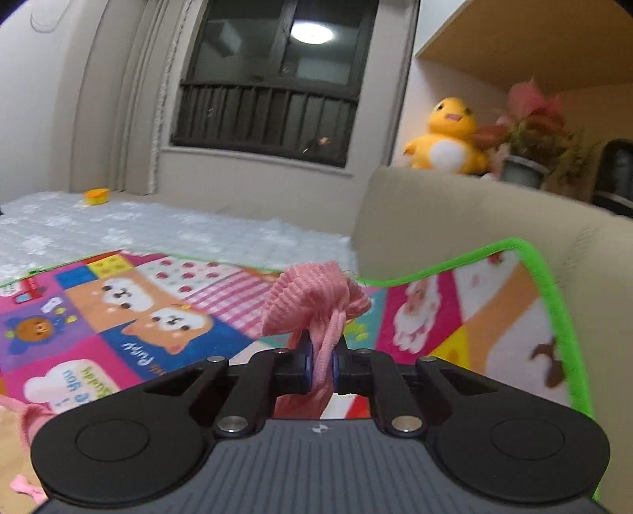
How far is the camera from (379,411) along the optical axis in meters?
0.062

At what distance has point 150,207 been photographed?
1117mm

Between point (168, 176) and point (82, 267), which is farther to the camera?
point (168, 176)

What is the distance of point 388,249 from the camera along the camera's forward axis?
2.054 feet

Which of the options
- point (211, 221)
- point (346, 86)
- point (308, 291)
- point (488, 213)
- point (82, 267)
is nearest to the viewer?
point (308, 291)

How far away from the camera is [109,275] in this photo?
537 mm

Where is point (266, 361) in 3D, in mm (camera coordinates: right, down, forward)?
(-17, 30, 91)

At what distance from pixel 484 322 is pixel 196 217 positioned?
43.31 inches

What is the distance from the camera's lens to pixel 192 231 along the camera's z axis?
926 millimetres

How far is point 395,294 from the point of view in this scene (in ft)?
1.571

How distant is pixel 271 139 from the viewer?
2.020 meters

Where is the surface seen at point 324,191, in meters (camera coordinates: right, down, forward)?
(0.031, -0.532, 1.998)

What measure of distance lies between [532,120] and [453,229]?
0.999 feet

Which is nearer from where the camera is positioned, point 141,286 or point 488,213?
point 488,213

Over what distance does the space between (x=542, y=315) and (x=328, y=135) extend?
6.842 feet

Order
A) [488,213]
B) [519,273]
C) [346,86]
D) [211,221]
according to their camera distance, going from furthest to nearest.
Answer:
[346,86] → [211,221] → [488,213] → [519,273]

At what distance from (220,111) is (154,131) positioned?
528 millimetres

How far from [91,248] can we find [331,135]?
5.826ft

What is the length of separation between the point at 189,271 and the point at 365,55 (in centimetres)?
194.9

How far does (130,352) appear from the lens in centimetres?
36.0

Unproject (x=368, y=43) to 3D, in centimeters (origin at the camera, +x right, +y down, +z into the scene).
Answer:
(34.5, -161.5, 164.7)

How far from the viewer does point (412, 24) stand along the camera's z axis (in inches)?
57.63

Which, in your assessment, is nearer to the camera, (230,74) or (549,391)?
(549,391)
